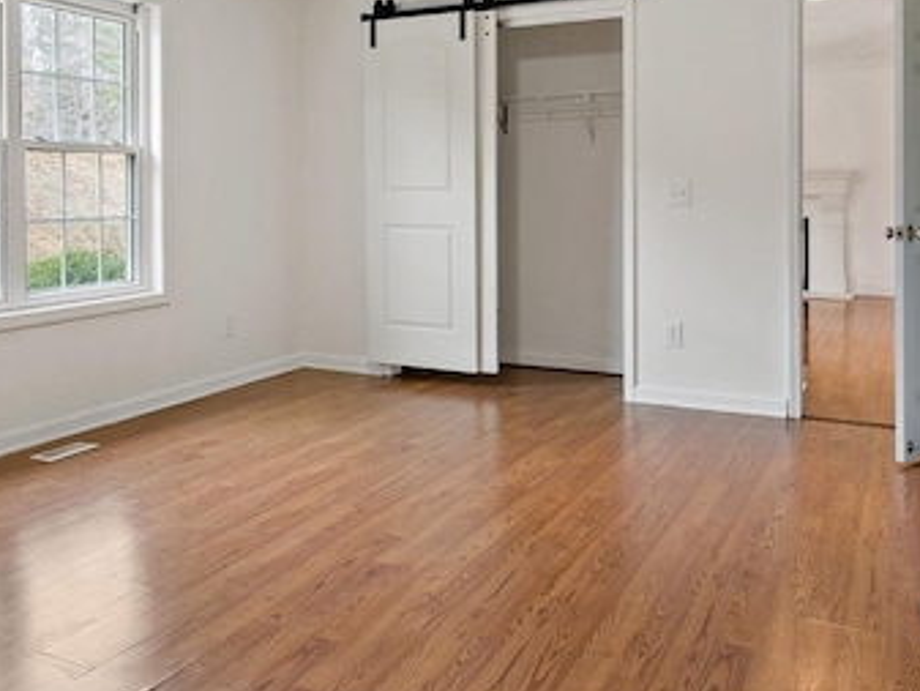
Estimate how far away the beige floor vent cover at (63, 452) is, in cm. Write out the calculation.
Edges: (33, 461), (96, 442)
Actual span ≈ 29.5 cm
Span in the image = sqrt((96 - 33)^2 + (461 - 442)^2) = 66 px
Focal length ≈ 960 px
Depth = focal length * actual span / span in the image = 960 * 29.5 / 66 = 429.1 cm
